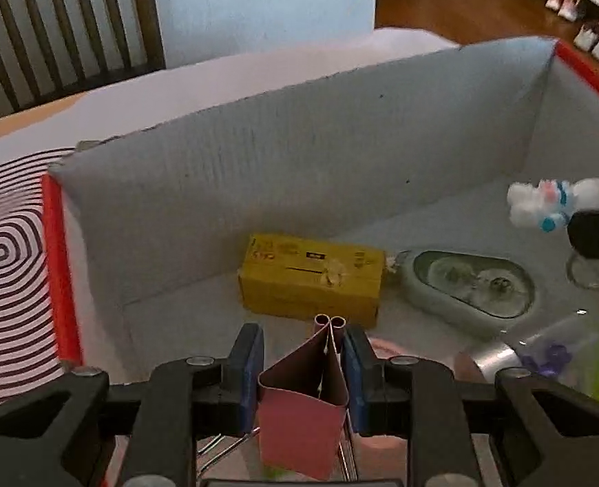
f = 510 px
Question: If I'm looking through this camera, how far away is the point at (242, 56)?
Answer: The camera is 17.3 inches from the point at (242, 56).

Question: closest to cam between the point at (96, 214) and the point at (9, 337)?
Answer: The point at (96, 214) is the nearer one.

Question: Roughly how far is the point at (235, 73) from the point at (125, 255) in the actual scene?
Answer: Best guess: 9.1 inches.

